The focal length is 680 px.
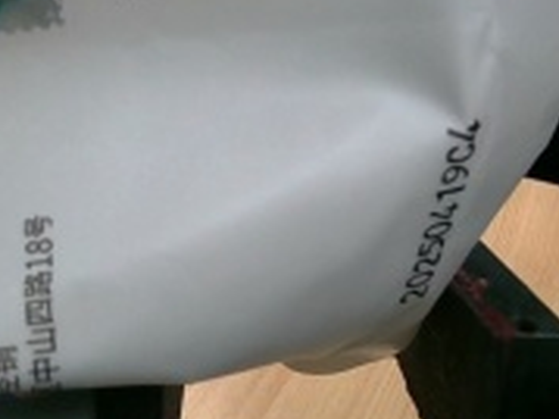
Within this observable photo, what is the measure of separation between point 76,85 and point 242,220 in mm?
21

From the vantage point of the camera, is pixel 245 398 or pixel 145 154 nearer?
pixel 145 154

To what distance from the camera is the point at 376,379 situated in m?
0.25

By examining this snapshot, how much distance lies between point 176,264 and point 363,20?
28 millimetres

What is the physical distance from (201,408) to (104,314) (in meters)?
0.18

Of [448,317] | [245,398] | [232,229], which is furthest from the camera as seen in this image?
[245,398]

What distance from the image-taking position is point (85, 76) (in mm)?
65

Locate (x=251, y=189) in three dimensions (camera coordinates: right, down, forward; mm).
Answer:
(-3, -2, 62)

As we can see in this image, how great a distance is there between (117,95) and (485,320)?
0.150ft

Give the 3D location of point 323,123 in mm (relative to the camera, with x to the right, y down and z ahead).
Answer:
(4, -8, 63)

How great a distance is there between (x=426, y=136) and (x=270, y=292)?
0.02 meters

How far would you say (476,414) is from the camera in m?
0.08

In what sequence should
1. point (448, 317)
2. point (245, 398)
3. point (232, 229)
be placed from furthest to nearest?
point (245, 398) > point (448, 317) > point (232, 229)

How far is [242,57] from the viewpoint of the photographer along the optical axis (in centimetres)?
6.4

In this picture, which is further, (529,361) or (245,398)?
(245,398)

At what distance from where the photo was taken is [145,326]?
6.2 cm

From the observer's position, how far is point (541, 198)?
0.37 metres

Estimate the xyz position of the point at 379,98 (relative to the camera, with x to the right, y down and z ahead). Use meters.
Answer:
(0.009, -0.010, 0.063)

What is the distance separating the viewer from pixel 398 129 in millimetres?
63

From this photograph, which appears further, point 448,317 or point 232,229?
point 448,317

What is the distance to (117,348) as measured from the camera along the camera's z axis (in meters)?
0.06

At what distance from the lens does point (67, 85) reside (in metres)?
0.07
